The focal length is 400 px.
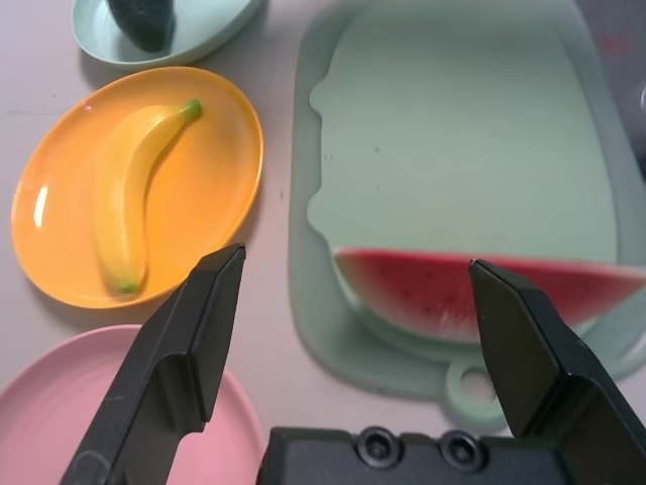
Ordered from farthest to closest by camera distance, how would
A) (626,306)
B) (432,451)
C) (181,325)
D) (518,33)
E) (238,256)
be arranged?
1. (518,33)
2. (626,306)
3. (238,256)
4. (181,325)
5. (432,451)

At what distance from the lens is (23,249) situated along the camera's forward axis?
0.271 m

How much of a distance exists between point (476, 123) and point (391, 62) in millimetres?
84

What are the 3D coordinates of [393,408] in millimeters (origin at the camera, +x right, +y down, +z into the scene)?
(35, 82, 198)

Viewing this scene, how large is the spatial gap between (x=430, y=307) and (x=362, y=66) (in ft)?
0.669

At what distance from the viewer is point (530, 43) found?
27.2 cm

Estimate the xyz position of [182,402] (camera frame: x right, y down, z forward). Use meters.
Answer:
(-0.030, 0.033, 0.083)

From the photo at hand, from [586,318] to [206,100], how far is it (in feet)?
0.922

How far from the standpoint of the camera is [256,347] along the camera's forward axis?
0.229 meters

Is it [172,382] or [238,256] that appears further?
[238,256]

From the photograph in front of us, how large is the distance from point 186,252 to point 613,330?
0.783 feet

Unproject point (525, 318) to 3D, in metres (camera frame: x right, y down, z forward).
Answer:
(0.046, 0.017, 0.091)

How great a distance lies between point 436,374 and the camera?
0.197 meters

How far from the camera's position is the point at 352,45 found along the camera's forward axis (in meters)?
0.309

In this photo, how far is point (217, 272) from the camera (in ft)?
0.335

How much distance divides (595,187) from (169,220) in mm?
260

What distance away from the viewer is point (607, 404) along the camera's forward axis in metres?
0.071

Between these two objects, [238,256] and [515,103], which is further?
[515,103]

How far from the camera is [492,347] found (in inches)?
4.21

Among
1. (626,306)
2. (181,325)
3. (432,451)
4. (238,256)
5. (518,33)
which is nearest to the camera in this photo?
(432,451)

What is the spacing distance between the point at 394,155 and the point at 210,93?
0.150 meters

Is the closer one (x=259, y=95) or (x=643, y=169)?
(x=643, y=169)

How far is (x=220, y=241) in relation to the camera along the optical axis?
23.8cm
